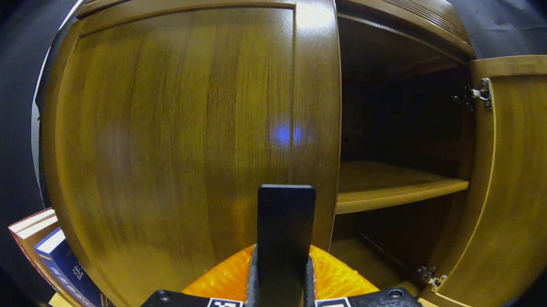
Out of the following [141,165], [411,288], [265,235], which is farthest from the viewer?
[411,288]

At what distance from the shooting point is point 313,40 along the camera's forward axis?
0.410ft

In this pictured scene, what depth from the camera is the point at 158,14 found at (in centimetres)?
11.7

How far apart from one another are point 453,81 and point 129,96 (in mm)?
412

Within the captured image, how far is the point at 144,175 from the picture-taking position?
0.457 ft

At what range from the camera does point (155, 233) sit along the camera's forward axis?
0.146 meters

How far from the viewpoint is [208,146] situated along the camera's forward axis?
14.0cm

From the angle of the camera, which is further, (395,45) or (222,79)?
(395,45)

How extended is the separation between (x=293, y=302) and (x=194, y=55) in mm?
216

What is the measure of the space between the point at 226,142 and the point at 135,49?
0.120 m

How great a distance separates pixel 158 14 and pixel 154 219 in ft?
0.629

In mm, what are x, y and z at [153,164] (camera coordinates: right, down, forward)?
(-89, 9, 139)

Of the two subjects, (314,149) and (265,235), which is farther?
(314,149)

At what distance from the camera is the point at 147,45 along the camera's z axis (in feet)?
0.409

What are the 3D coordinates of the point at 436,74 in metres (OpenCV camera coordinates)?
(0.278, -0.155, 0.256)

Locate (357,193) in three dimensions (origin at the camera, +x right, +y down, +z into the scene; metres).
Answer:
(0.080, 0.044, 0.188)

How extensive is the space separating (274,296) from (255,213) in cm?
7.3

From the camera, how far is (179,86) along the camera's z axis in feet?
0.437

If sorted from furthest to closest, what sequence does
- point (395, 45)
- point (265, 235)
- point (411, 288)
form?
point (411, 288)
point (395, 45)
point (265, 235)

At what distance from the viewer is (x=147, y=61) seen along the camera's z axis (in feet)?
0.420

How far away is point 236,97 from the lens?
13.6cm

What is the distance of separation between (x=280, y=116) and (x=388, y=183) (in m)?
0.173

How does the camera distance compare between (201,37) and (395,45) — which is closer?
(201,37)
